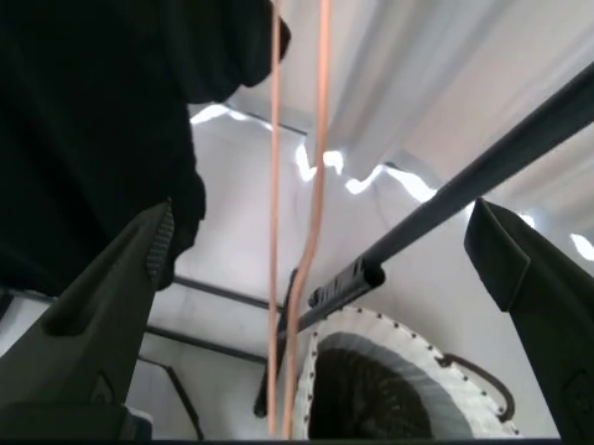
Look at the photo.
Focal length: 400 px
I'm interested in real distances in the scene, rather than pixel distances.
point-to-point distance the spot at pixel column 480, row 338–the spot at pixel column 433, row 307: 17.2cm
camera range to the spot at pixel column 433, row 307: 124.1cm
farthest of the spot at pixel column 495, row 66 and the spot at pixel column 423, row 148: the spot at pixel column 423, row 148
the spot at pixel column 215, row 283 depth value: 112.2cm
